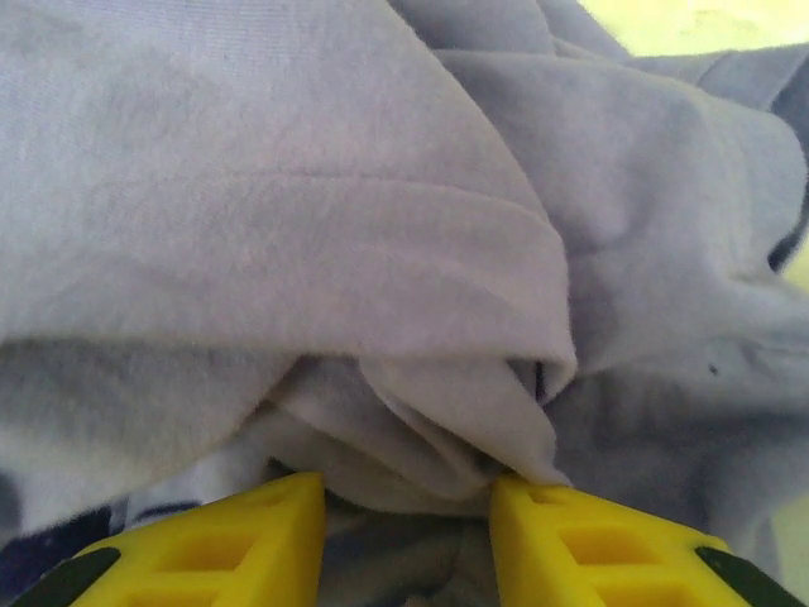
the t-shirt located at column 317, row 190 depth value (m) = 0.065
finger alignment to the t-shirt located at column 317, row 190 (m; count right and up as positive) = -0.012, 0.058
